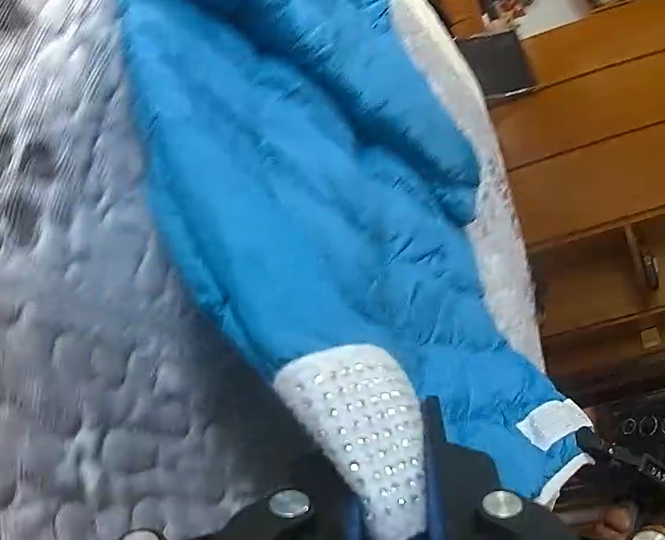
| distance camera to the point at (368,189) | 349 mm |
| distance the point at (486,249) to the point at (320,27) | 513 mm |
| the point at (486,249)/the point at (650,43) closer to camera | the point at (486,249) |
| the point at (179,490) observed depth | 198 mm |
| nearest pick (the point at (632,499), the point at (320,27)) | the point at (320,27) |
